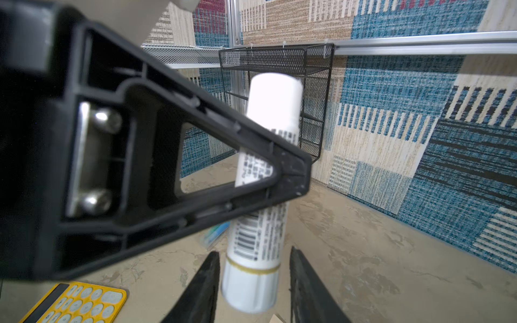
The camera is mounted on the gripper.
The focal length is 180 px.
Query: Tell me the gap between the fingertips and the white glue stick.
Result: 33 millimetres.
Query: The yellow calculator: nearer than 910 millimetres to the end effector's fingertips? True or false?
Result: True.
